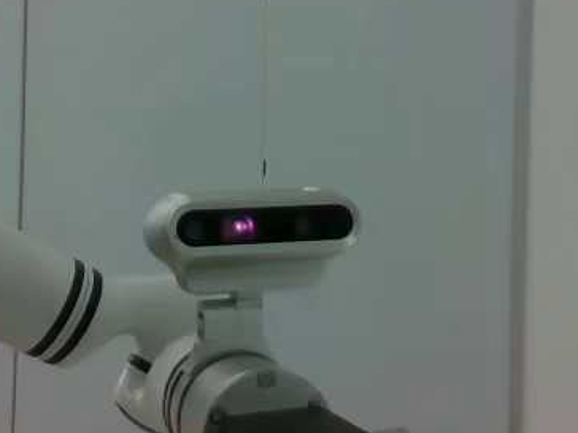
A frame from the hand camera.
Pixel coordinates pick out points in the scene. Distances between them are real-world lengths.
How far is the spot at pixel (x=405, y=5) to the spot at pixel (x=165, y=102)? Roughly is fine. 0.4 meters.
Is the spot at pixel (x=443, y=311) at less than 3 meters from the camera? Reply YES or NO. YES.
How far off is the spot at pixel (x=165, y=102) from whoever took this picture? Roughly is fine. 1.3 meters.
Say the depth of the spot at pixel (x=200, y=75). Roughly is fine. 1.3 meters.
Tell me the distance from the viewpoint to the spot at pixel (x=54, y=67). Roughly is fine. 1.3 meters.
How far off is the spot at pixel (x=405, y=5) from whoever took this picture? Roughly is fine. 1.3 meters.
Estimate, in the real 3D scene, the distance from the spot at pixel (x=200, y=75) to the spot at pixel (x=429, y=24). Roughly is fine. 0.3 meters.
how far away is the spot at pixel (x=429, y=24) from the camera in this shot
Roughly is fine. 1.3 meters.
